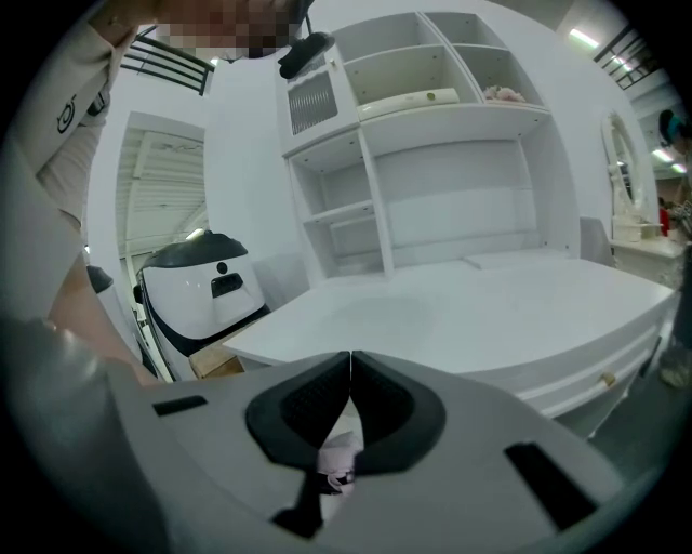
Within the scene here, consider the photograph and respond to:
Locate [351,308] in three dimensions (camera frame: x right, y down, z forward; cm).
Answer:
(1.0, 7.7, 35.9)

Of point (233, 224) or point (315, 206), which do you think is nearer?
point (315, 206)

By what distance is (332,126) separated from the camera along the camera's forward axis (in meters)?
0.41

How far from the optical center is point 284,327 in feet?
1.04

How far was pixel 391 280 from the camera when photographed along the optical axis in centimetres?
51.7

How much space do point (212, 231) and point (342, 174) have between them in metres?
1.30

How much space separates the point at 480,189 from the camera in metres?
0.52

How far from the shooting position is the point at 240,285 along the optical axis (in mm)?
708

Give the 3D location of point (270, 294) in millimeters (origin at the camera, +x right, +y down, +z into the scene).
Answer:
(-530, 143, 1066)

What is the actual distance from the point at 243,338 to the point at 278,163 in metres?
0.94

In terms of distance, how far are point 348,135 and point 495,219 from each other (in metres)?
0.65

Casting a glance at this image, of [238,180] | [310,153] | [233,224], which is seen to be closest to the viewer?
[310,153]

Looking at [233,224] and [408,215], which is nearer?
[408,215]

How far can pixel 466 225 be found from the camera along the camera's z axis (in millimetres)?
573

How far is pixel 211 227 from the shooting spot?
120.2 cm

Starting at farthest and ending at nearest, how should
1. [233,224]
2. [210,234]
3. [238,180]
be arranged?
[233,224] → [238,180] → [210,234]

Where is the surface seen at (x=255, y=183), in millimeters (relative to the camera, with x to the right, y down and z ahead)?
(-589, -583, 891)

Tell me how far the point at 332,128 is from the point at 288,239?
62.3 centimetres

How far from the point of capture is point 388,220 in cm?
68.5

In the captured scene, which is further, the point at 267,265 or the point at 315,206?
the point at 267,265

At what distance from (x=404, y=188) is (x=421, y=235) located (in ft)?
0.69

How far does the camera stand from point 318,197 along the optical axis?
2.244 feet

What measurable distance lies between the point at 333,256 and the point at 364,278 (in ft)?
0.76
